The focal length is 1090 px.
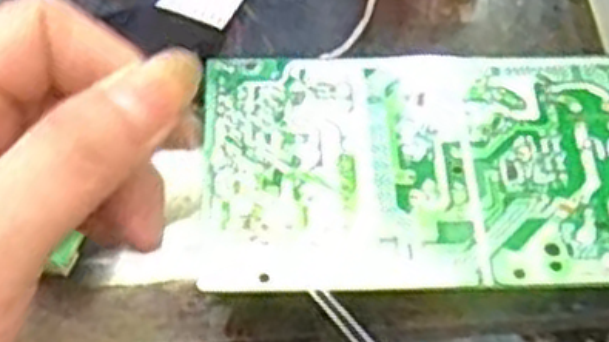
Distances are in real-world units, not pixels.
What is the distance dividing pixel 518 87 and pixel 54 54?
0.233 meters

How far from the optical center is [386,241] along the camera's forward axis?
392 millimetres

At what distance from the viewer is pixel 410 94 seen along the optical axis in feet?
1.440

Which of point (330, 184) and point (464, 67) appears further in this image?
point (464, 67)

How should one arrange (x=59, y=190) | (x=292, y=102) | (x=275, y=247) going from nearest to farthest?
1. (x=59, y=190)
2. (x=275, y=247)
3. (x=292, y=102)

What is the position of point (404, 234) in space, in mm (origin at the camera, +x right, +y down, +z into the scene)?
(36, 23, 394)

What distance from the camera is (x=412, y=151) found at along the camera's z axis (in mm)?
421

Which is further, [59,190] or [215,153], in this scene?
[215,153]

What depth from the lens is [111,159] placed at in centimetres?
24.6

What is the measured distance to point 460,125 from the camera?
431mm

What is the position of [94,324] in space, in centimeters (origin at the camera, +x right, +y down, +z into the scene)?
(-7.7, 5.6, 40.5)

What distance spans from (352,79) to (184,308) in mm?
115

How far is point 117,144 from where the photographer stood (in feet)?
0.810

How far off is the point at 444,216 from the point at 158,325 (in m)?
0.113

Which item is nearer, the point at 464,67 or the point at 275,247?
the point at 275,247

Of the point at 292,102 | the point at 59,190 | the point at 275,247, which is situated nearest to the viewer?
the point at 59,190

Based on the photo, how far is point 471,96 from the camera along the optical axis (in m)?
0.440

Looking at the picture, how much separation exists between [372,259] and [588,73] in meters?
0.135

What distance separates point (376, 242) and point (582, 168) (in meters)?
0.087

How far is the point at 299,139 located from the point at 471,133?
2.67 inches

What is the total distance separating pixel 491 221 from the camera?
400mm

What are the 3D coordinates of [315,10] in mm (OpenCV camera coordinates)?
(6, -83, 558)

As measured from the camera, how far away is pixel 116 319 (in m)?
0.407
